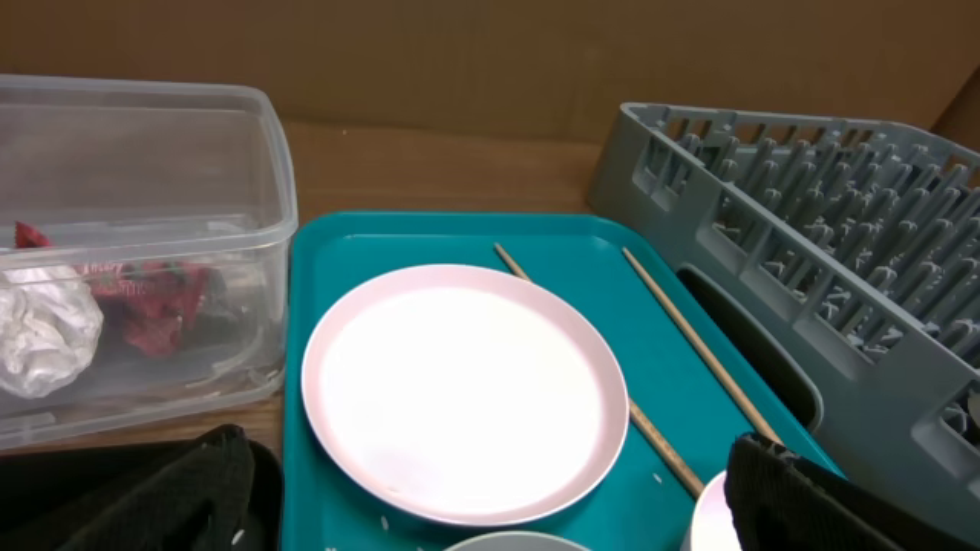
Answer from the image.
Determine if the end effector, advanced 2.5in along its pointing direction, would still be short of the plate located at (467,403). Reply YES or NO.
YES

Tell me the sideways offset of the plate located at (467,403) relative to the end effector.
Left by 0.5in

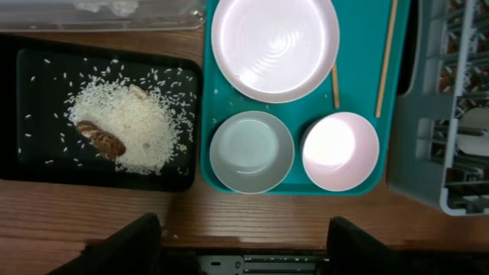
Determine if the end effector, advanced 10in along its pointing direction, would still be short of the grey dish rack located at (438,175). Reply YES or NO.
NO

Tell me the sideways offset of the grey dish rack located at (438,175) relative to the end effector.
Right by 10.4in

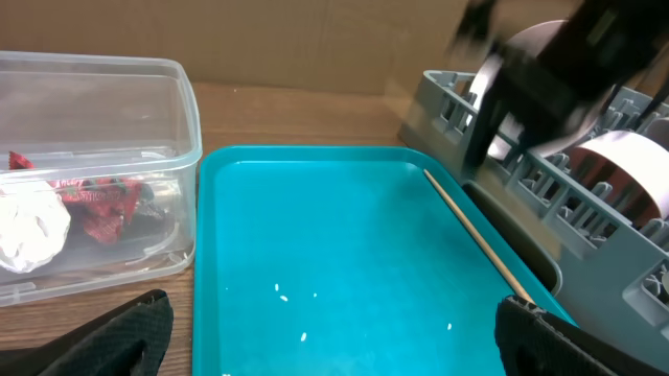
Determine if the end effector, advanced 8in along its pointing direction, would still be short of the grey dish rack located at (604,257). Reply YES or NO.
NO

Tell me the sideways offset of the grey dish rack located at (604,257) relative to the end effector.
Right by 8.8in

